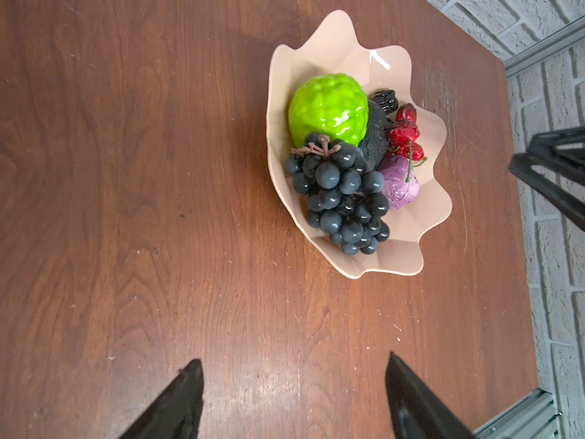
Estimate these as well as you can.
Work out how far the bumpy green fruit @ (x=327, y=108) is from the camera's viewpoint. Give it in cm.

20.8

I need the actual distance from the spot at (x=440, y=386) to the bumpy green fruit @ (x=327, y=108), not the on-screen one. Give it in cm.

39.9

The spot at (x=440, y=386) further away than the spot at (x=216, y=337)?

Yes

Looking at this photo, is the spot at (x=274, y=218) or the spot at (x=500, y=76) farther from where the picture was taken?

spot at (x=500, y=76)

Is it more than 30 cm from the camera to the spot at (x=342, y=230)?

No

